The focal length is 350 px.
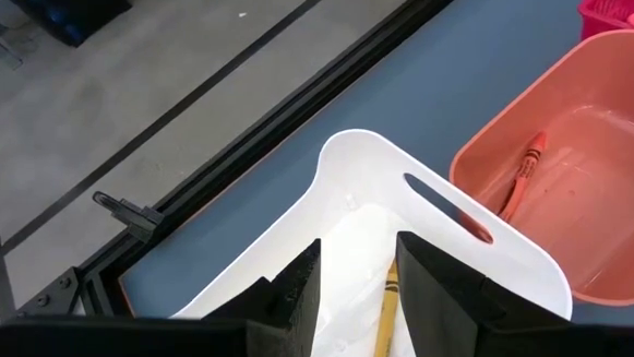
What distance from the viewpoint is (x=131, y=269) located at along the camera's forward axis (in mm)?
290

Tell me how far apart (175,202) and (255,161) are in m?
0.07

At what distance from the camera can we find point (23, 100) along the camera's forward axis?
1.96 meters

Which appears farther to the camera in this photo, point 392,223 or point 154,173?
point 154,173

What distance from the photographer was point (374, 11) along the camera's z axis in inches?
61.24

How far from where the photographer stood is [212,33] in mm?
1800

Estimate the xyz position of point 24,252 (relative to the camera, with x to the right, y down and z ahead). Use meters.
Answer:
(-1.199, 0.304, 1.427)

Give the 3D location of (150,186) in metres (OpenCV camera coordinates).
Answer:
(-0.673, 0.031, 1.420)

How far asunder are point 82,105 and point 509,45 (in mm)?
2043

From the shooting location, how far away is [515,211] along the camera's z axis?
23.1cm

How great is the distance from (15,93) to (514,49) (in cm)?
259.1

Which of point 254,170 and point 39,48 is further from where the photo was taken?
point 39,48

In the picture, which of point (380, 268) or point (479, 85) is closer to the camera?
point (380, 268)

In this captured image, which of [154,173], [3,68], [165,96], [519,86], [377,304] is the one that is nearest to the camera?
[377,304]

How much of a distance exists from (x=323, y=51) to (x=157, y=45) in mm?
954

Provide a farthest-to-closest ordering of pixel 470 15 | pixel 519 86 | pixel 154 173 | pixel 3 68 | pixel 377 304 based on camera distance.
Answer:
pixel 3 68 > pixel 154 173 > pixel 470 15 > pixel 519 86 > pixel 377 304

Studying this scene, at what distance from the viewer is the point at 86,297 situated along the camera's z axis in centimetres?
26.4

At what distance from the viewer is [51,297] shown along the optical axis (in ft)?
0.88

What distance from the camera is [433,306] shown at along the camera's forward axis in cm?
7.4

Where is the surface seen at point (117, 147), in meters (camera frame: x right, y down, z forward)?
(-0.895, -0.136, 1.577)

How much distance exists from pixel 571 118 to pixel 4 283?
1868 mm

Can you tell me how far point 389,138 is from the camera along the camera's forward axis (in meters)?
0.29

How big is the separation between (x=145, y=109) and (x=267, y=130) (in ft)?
5.18
